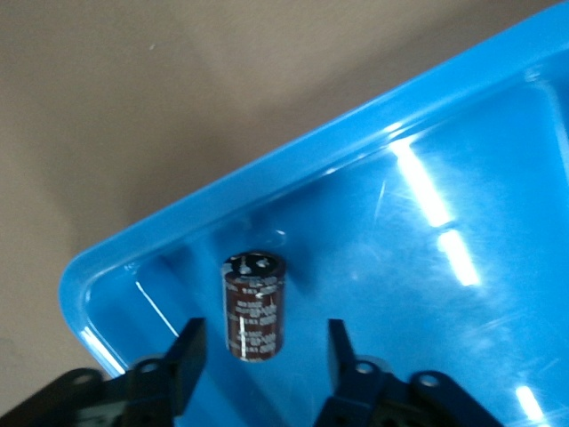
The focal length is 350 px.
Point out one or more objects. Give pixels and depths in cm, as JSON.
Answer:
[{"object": "tray", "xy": [267, 171], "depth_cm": 12.2}, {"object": "electrolytic capacitor", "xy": [255, 304], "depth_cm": 14.2}]

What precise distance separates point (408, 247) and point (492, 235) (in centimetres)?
3.8

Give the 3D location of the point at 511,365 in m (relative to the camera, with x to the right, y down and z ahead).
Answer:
(0.119, 0.078, 0.181)

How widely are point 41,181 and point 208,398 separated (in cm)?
15.3

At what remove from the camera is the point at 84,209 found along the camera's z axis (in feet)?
0.569

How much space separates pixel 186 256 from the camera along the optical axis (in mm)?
175

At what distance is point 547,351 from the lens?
17.6 cm

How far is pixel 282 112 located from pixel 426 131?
0.198ft

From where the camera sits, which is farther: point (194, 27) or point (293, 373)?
point (293, 373)

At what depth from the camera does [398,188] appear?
151mm

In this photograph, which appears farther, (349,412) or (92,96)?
(92,96)

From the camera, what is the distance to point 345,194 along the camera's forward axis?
154mm

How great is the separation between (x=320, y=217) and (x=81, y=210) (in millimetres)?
121

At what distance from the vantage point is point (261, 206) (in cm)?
16.0

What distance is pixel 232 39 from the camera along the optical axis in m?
0.138

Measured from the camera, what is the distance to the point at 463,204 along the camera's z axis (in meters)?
0.151

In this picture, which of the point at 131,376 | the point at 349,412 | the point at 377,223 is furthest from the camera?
the point at 377,223

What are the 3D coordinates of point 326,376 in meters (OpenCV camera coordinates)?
(0.023, 0.092, 0.197)
